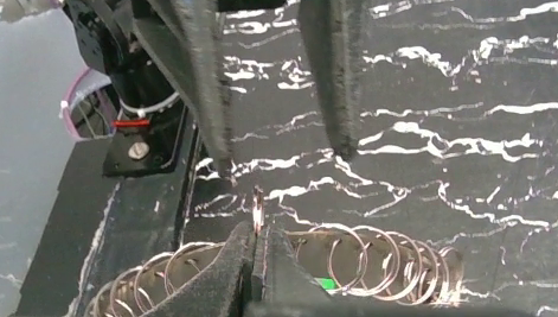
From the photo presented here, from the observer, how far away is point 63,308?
14.96 inches

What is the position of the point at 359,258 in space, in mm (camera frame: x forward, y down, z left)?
(352, 69, -56)

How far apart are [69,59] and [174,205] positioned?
31.2cm

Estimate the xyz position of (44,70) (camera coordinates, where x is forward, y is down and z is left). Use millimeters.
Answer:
(632, -107, 287)

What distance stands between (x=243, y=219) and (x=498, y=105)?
0.773 ft

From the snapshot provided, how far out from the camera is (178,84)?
0.571 feet

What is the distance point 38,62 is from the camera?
0.651 meters

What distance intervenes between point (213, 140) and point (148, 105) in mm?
365

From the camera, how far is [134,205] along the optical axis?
443mm

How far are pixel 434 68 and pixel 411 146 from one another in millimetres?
104

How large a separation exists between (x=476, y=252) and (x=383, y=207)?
75 mm

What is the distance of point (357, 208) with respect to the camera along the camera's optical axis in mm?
390

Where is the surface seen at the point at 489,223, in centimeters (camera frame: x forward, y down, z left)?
(35.6, 4.6, -14.8)

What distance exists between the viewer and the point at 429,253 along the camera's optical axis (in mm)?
345

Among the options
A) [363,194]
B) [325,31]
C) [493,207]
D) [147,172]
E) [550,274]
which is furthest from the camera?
[147,172]

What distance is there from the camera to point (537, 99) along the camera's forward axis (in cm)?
43.0

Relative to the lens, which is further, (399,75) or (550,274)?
(399,75)

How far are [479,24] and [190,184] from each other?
1.074ft

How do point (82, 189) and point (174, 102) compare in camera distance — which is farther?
point (174, 102)

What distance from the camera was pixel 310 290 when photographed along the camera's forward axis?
0.301 ft

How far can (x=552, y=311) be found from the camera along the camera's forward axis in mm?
306

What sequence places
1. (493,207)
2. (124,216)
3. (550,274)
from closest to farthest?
1. (550,274)
2. (493,207)
3. (124,216)

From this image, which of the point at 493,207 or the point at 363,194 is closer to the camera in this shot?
the point at 493,207
